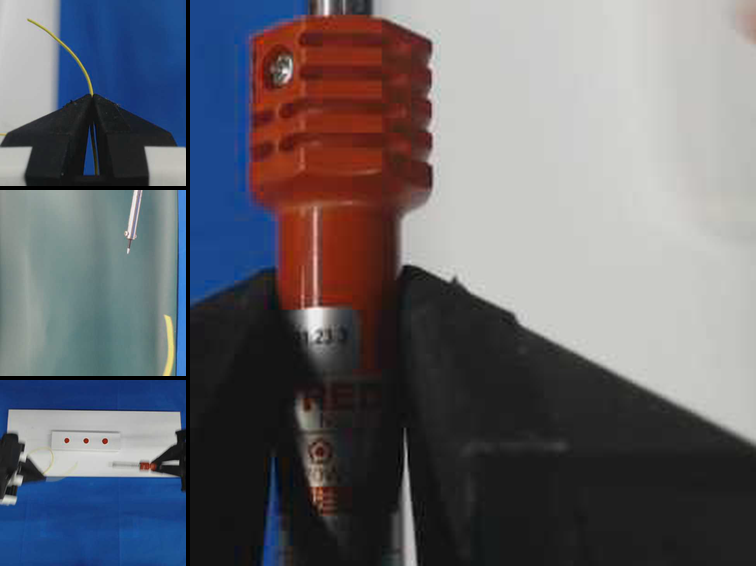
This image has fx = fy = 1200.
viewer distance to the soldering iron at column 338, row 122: 5.8 inches.
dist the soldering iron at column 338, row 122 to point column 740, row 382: 7.2 inches.
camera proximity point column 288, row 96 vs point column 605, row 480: Point column 605, row 480.
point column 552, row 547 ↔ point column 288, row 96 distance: 3.5 inches.
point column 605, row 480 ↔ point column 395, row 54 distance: 3.4 inches.
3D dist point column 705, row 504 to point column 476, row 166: 9.8 inches.
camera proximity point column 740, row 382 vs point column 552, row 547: Point column 552, row 547.
